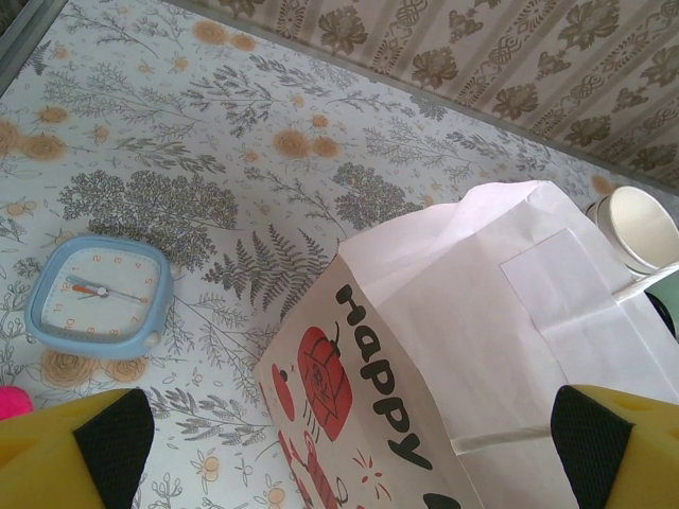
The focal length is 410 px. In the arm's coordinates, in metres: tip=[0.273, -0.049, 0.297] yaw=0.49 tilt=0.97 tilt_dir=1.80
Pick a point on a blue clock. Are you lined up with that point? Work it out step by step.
Blue clock: at (100, 299)
Going straight down, the gripper lands at: (226, 450)
Error right in the image ≈ -0.110 m
Error up in the image ≈ 0.103 m
Image right, in the arm's axes = (cos(yaw), sin(yaw)) = (cos(0.49), sin(0.49)) = (0.882, 0.471)
Image up, in the arm's axes = (-sin(yaw), cos(yaw)) = (-0.471, 0.882)
Move = error right × image right + error up × image up = -0.110 × (0.882, 0.471) + 0.103 × (-0.471, 0.882) = (-0.146, 0.039) m
Goal = tip + move = (0.273, -0.049) + (-0.146, 0.039) = (0.127, -0.010) m
Distance to move = √((-0.146)² + 0.039²) = 0.151 m
Lined up (within 0.02 m)? 0.151 ≥ 0.02, so no
